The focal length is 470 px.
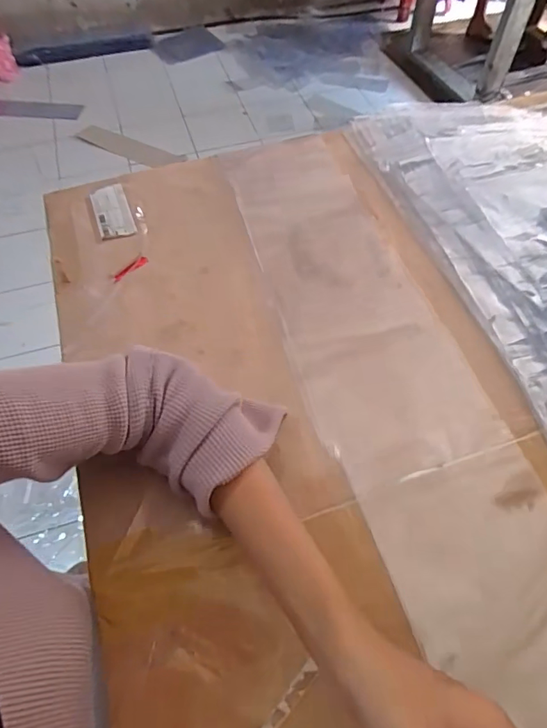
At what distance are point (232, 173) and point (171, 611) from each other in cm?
46.5

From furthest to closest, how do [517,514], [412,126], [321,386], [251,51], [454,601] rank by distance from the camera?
[251,51]
[412,126]
[321,386]
[517,514]
[454,601]

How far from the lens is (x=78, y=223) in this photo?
538 millimetres

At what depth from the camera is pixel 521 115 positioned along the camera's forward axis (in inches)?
25.30

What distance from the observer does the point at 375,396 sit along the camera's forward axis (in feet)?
1.346

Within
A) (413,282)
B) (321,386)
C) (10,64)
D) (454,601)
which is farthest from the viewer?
(10,64)

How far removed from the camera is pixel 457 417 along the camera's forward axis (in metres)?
0.396

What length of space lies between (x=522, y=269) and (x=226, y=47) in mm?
2592

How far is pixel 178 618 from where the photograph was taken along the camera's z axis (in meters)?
0.320

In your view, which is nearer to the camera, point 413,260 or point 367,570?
point 367,570

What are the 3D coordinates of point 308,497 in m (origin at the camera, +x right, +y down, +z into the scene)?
(0.027, 0.102, 0.359)

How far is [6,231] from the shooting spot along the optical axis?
5.560 ft

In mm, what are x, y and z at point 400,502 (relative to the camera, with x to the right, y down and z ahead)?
(97, 106, 361)

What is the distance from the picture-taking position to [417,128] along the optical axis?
0.620 meters

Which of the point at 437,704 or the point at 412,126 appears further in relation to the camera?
the point at 412,126

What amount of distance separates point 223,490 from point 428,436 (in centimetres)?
18.0

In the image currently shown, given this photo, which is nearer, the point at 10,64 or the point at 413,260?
the point at 413,260

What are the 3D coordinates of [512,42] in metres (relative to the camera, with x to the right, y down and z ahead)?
(0.988, -1.330, 1.948)

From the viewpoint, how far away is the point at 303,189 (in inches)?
21.50

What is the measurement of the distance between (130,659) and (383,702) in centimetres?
17.3

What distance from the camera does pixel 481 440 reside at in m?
0.385

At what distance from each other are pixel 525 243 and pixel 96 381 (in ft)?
1.423

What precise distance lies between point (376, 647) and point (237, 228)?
0.421 m
